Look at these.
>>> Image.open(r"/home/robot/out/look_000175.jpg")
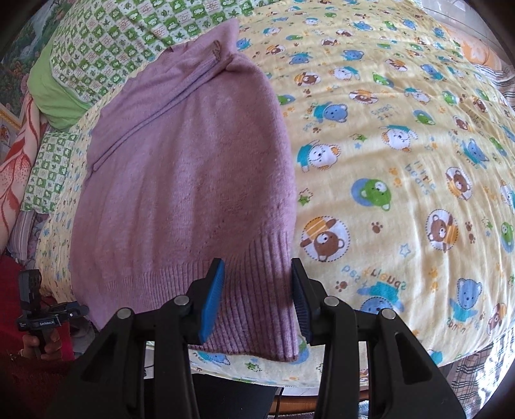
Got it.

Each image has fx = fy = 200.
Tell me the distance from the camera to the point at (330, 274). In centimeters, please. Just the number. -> 11.3
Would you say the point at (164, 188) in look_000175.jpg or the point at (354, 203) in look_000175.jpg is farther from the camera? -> point at (164, 188) in look_000175.jpg
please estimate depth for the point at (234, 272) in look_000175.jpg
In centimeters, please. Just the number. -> 12.1
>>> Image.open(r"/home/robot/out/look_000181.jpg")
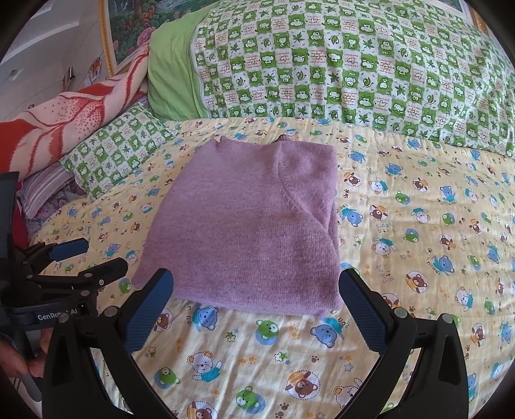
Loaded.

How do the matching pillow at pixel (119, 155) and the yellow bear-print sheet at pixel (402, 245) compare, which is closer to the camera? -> yellow bear-print sheet
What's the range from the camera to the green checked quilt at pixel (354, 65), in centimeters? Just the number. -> 30.5
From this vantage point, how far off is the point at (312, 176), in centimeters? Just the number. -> 24.9
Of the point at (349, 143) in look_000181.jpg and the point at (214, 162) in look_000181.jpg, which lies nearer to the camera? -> point at (214, 162) in look_000181.jpg
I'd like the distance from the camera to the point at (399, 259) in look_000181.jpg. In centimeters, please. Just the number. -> 19.9
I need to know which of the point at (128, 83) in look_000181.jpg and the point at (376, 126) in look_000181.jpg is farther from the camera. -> point at (128, 83) in look_000181.jpg
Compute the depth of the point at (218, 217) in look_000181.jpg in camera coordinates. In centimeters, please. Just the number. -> 21.5
